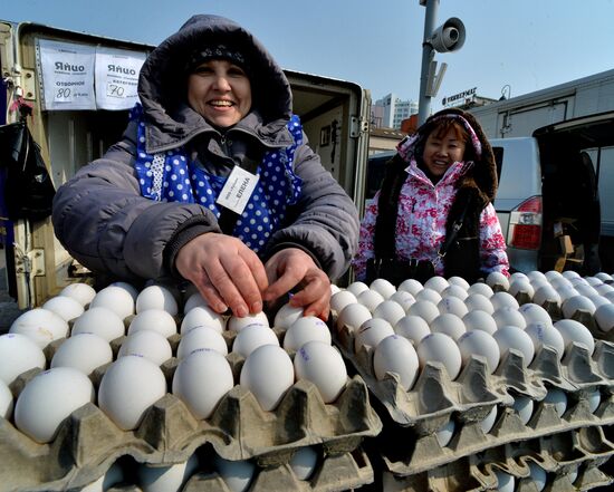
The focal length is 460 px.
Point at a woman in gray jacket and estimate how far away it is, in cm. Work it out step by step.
Position in the image: (213, 183)
Edges: (140, 76), (323, 317)
Apparent size = sqrt((323 - 140)^2 + (317 - 76)^2) = 303 px
Real size: about 63.5 cm
Distance from the camera = focal length * real size / apparent size = 460 * 63.5 / 303 = 96.4 cm
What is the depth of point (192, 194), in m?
0.981
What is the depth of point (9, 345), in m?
0.601
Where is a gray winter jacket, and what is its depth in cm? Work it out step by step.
Position in the image: (171, 123)
Edges: (53, 214), (305, 138)
Apparent size = sqrt((305 - 53)^2 + (214 - 138)^2) = 263 px
Real size: about 52.3 cm
Distance from the camera = focal length * real size / apparent size = 460 * 52.3 / 263 = 91.5 cm
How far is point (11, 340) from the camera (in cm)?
60.4
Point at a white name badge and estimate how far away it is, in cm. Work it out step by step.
Position in the image: (238, 190)
Edges: (228, 208), (247, 171)
Apparent size = sqrt((247 - 228)^2 + (208 - 171)^2) = 42 px
Real size: about 9.1 cm
Distance from the camera = focal length * real size / apparent size = 460 * 9.1 / 42 = 99.7 cm
